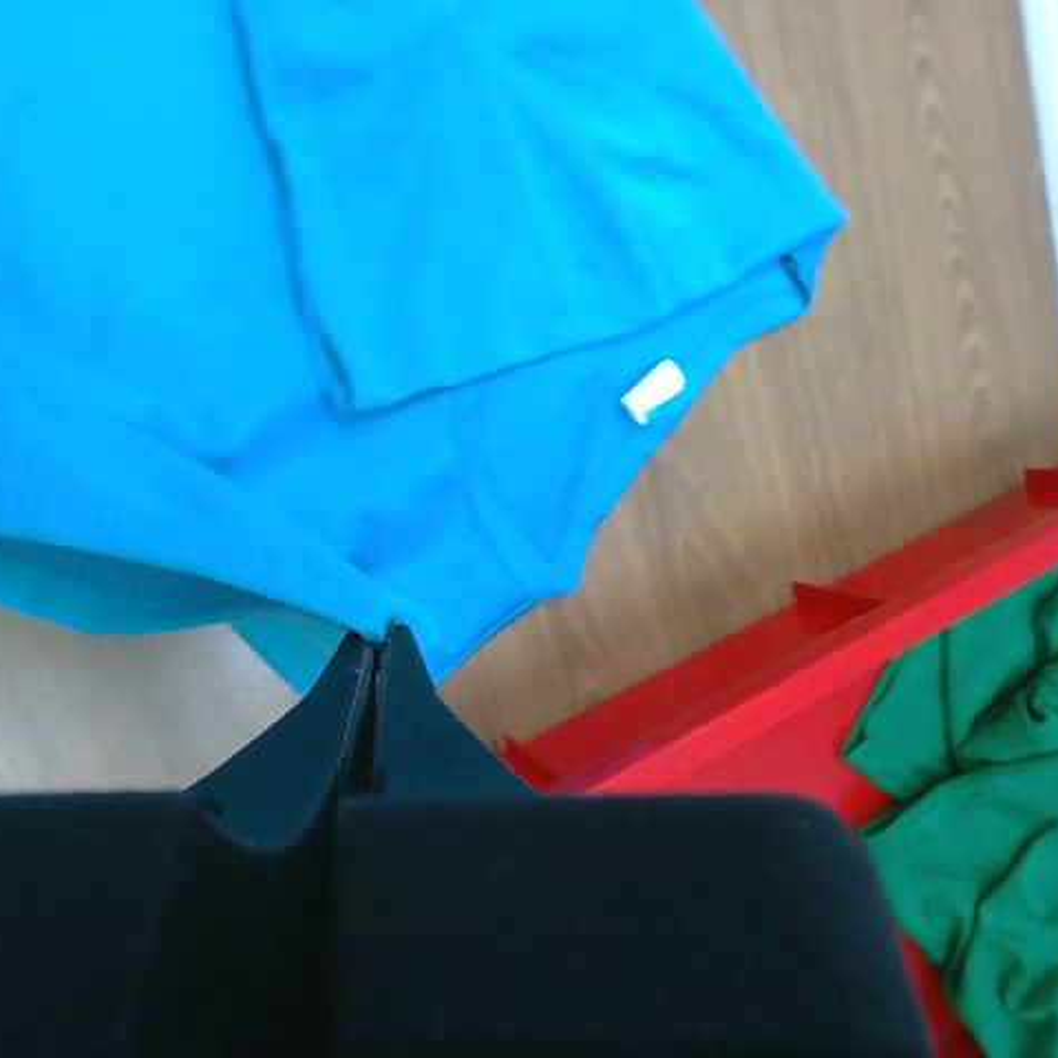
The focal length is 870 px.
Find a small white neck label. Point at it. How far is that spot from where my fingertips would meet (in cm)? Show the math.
Where the fingertips would meet: pixel (379, 647), depth ≈ 14.9 cm
Small white neck label: pixel (661, 385), depth ≈ 34.4 cm
Forward = object depth - fingertip depth = 34.4 - 14.9 = 19.5 cm
Right of the fingertips ≈ 10.4 cm
Down from the fingertips ≈ -7.8 cm
Straight-line distance = √(forward² + right² + down²) = √(19.5² + 10.4² + (-7.8)²) = 23.4 cm
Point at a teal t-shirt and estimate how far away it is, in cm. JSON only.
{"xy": [248, 312], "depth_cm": 28.9}
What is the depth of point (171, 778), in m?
0.299
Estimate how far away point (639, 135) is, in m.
0.328
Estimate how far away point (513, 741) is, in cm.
33.3
